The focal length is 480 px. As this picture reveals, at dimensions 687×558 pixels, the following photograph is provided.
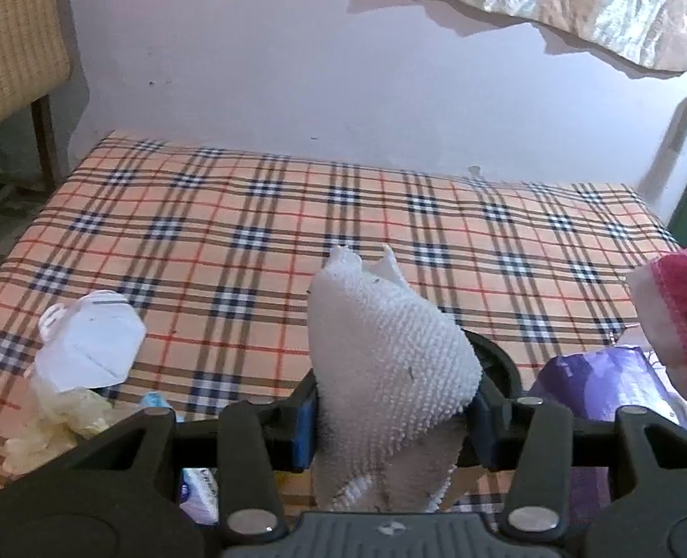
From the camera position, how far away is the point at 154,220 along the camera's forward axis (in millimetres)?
502

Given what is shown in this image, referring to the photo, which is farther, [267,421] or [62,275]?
[62,275]

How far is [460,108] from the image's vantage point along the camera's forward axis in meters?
1.006

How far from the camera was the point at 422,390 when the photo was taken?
11.5 centimetres

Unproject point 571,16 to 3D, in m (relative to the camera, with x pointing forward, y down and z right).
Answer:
(0.824, -0.563, 0.471)

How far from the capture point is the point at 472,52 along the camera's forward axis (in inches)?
36.17

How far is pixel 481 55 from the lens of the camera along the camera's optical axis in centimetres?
92.2

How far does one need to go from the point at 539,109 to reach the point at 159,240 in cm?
89.0

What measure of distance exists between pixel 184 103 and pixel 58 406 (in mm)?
916

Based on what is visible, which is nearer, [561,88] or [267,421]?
[267,421]

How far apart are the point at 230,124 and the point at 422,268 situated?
748 millimetres

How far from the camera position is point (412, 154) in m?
1.087

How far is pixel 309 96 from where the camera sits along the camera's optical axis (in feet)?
3.310

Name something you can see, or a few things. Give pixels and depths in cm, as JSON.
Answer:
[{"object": "plaid bed", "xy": [270, 231], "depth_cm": 51.3}, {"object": "white knobbly-textured cloth", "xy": [391, 365], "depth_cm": 12.0}]

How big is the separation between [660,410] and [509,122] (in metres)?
0.877

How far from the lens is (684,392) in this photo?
166 millimetres

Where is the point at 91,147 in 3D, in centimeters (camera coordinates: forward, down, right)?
(109.7, -33.7, -66.8)

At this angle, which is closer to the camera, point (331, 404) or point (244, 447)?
point (244, 447)
